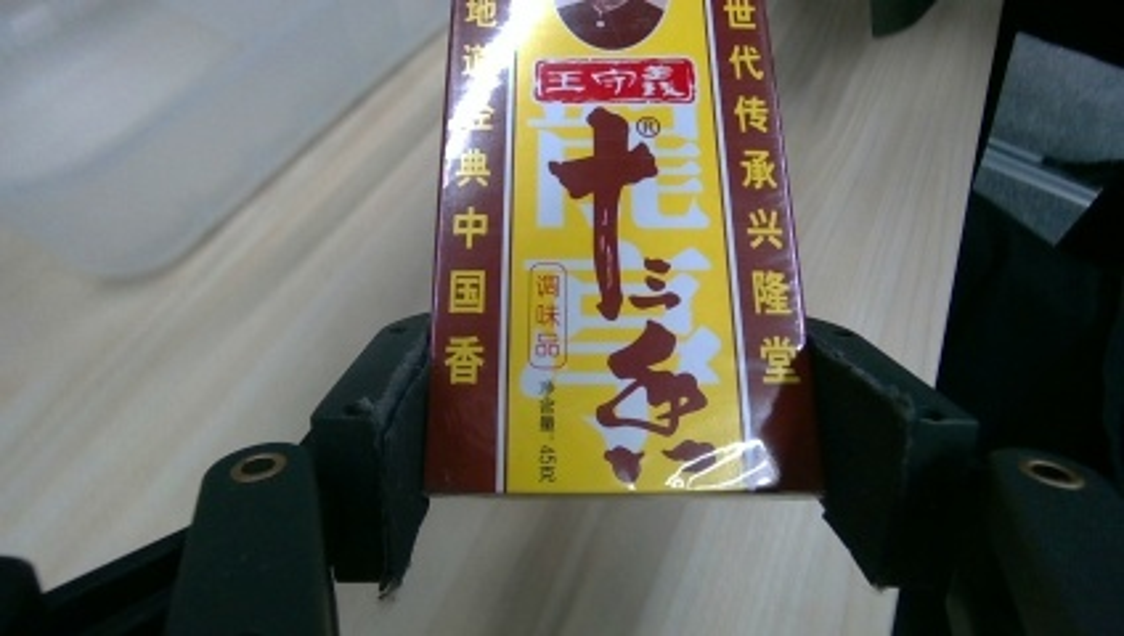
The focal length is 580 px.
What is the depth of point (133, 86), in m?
0.216
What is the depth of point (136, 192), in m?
0.193
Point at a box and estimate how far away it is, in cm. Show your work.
Position in the image: (621, 385)
Edges: (438, 246), (793, 246)
Size in the image = 793 - 438 = 355 px
Physical size ≈ 5.6 cm
Distance from the camera = focal length · physical size / size in the image = 580 · 5.6 / 355 = 9.1 cm
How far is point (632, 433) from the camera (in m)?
0.082
